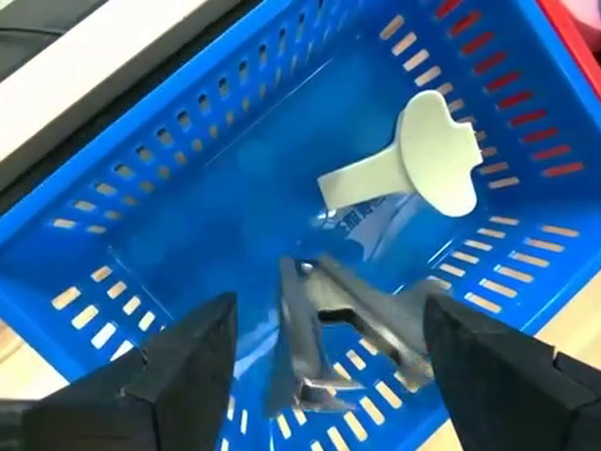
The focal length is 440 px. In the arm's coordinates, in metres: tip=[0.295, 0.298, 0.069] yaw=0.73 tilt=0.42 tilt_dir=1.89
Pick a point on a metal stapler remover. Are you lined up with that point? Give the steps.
Metal stapler remover: at (365, 317)
Where the gripper would land: (323, 316)
Offset right in the image ≈ 0.010 m
Offset up in the image ≈ 0.001 m
Image right, in the arm's axes = (cos(yaw), sin(yaw)) = (cos(0.73), sin(0.73)) = (0.745, 0.667)
Image up, in the arm's axes = (-sin(yaw), cos(yaw)) = (-0.667, 0.745)
Move = offset right × image right + offset up × image up = 0.010 × (0.745, 0.667) + 0.001 × (-0.667, 0.745) = (0.007, 0.007) m
Target = tip + move = (0.295, 0.298) + (0.007, 0.007) = (0.302, 0.305) m
Length of the move = √(0.007² + 0.007²) = 0.010 m
Lined up (within 0.02 m)? 0.010 < 0.02, so yes
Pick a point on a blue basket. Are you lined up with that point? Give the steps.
Blue basket: at (62, 269)
Where the gripper would land: (323, 316)
Offset right in the image ≈ -0.071 m
Offset up in the image ≈ 0.014 m
Image right, in the arm's axes = (cos(yaw), sin(yaw)) = (cos(0.73), sin(0.73)) = (0.745, 0.667)
Image up, in the arm's axes = (-sin(yaw), cos(yaw)) = (-0.667, 0.745)
Move = offset right × image right + offset up × image up = -0.071 × (0.745, 0.667) + 0.014 × (-0.667, 0.745) = (-0.062, -0.037) m
Target = tip + move = (0.295, 0.298) + (-0.062, -0.037) = (0.233, 0.261) m
Length of the move = √((-0.062)² + (-0.037)²) = 0.072 m
Lined up (within 0.02 m)? 0.072 ≥ 0.02, so no
